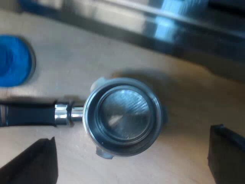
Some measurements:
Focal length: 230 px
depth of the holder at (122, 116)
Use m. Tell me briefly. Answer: From the viewpoint of this photo, the holder at (122, 116) is 0.183 metres away.
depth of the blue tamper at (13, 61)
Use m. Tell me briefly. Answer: From the viewpoint of this photo, the blue tamper at (13, 61) is 0.204 metres away.
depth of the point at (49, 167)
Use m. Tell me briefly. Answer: From the viewpoint of this photo, the point at (49, 167) is 0.096 metres away.
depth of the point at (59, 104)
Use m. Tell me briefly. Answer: From the viewpoint of this photo, the point at (59, 104) is 0.206 metres away.
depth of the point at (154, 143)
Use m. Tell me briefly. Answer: From the viewpoint of this photo, the point at (154, 143) is 0.206 metres away.
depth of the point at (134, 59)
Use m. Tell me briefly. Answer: From the viewpoint of this photo, the point at (134, 59) is 0.204 metres away.
